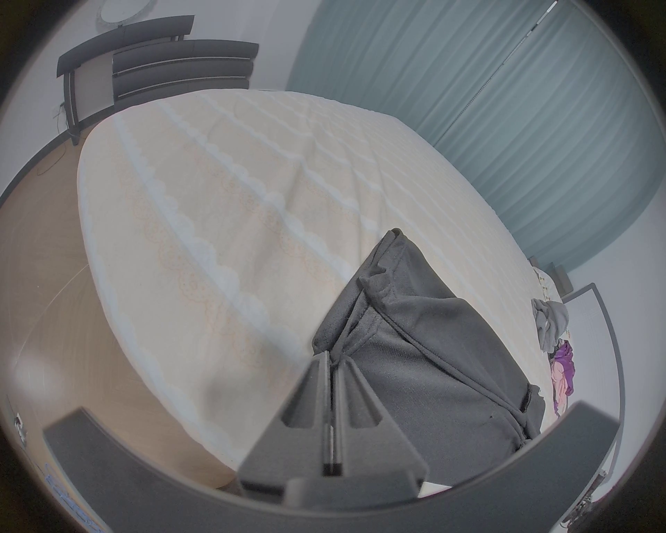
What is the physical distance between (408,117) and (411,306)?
1.63m

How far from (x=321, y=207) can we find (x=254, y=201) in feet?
0.22

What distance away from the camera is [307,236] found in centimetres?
15.8

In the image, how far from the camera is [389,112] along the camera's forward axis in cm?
115.9

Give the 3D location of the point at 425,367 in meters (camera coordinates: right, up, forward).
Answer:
(0.088, -0.094, 0.144)

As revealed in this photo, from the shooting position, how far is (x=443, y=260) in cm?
24.5

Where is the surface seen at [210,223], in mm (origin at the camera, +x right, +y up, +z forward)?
(-94, 33, 123)

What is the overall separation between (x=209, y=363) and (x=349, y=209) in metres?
0.19

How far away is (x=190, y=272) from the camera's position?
102 millimetres

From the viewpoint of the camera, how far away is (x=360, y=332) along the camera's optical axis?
0.13m

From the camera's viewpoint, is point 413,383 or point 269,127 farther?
point 269,127

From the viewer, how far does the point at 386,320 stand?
14.7 cm

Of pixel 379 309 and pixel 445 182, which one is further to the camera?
pixel 445 182

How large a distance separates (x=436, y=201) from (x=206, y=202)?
416mm

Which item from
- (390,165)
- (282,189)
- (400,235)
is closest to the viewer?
(282,189)

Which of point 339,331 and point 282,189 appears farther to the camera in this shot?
point 282,189

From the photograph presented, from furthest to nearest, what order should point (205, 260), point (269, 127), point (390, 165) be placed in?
point (390, 165), point (269, 127), point (205, 260)

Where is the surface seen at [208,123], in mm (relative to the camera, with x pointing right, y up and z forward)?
(-173, 201, 180)

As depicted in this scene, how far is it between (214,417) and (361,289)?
13.6 cm

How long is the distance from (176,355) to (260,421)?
2.42 inches

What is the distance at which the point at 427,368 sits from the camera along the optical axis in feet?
0.47

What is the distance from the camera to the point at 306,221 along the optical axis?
6.50 inches

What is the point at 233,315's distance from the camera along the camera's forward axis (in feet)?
0.34
